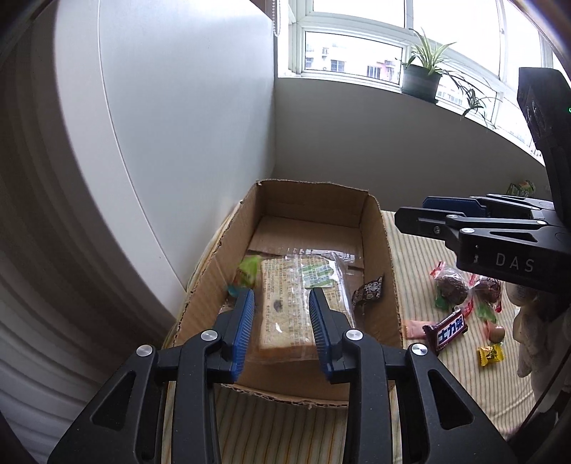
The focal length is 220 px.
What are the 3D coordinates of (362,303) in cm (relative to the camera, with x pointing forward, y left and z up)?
(21.6, -8.7, -7.1)

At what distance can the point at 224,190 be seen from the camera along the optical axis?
1.079 feet

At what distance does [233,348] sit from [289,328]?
107 millimetres

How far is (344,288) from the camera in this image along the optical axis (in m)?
0.20

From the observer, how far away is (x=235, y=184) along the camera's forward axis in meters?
0.38

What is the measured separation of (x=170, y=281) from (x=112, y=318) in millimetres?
151

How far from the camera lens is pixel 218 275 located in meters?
0.21

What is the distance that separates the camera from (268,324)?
0.17 m

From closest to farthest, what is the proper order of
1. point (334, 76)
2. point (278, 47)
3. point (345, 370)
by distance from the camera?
point (345, 370)
point (278, 47)
point (334, 76)

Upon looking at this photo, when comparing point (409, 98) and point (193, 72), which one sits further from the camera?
point (409, 98)

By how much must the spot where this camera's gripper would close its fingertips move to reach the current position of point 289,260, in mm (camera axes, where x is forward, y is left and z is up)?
(100, -8, 10)

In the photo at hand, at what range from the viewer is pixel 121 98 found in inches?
3.76

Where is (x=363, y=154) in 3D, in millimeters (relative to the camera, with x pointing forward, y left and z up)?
(683, -283, 286)

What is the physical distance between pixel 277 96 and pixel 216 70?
1.455 ft

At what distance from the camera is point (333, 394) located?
156 mm

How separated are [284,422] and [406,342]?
0.15 metres

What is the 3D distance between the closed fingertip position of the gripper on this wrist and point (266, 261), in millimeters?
105

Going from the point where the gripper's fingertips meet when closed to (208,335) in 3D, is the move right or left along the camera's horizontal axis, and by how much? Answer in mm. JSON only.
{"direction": "left", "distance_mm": 28}

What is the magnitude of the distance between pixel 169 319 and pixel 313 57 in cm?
150.5

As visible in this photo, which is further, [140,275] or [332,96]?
[332,96]

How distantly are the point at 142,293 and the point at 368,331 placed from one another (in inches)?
8.43

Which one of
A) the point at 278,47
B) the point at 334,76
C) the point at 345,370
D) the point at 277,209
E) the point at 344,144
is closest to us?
the point at 345,370

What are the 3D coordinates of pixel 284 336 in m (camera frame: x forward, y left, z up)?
(0.164, -0.002, -0.080)

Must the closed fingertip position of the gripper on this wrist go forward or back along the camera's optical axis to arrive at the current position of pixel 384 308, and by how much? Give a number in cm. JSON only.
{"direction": "forward", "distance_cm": 4.8}

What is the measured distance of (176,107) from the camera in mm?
165

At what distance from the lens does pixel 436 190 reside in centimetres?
70.9

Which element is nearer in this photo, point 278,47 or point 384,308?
point 384,308
